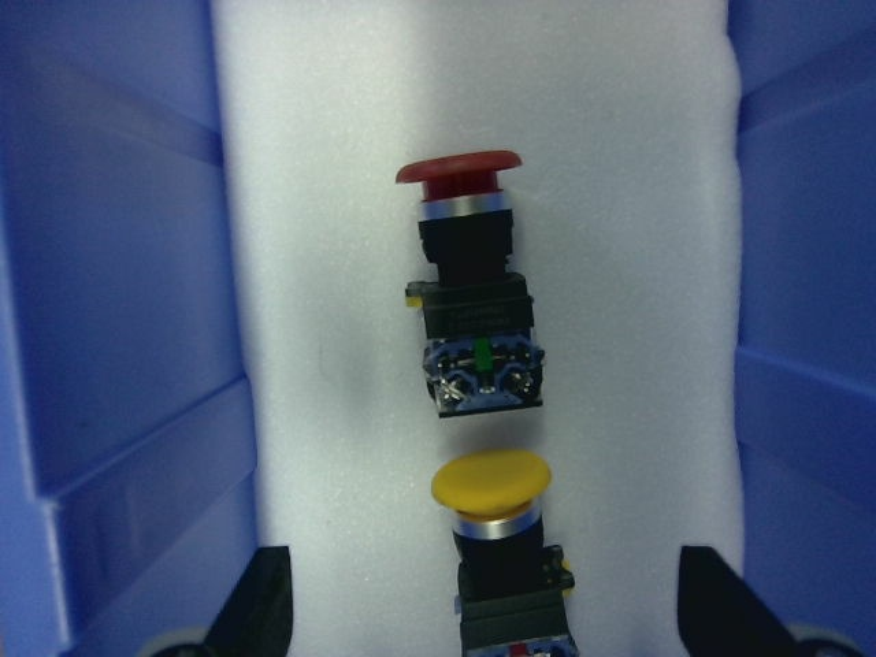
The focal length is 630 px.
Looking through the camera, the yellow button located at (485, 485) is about 0.198 m away.
